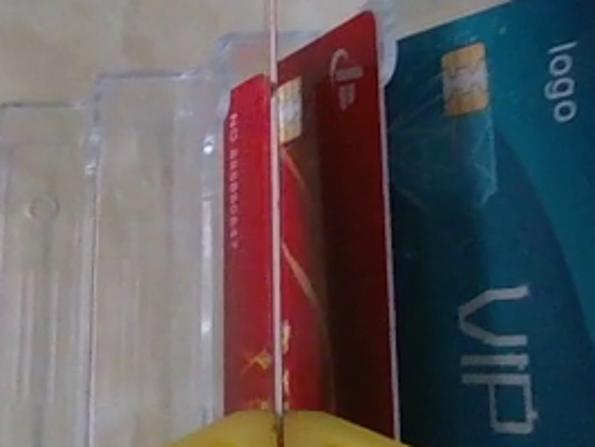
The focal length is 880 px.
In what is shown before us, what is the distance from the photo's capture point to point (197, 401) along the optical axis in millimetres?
215

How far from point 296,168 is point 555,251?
0.152ft

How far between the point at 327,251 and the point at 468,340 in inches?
1.01

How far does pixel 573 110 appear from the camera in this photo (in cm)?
12.5

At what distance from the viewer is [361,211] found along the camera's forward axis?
13.5cm

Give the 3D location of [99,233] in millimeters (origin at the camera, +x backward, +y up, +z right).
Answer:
(-219, -2, -49)

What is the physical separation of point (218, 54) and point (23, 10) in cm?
5.3

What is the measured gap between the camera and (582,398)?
0.397ft

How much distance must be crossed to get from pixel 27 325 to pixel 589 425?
0.459 feet

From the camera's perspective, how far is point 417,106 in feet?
0.480

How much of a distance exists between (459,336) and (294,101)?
1.94 inches

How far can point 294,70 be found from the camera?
0.155 metres

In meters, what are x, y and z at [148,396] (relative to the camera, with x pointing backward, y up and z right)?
(-0.215, -0.041, -0.036)

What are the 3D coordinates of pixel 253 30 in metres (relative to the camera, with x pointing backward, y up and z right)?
(-0.232, 0.052, -0.012)

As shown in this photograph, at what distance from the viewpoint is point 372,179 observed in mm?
133

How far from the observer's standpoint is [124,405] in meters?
0.214

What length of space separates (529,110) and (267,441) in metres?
0.070

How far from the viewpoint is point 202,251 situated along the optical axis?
22.1cm
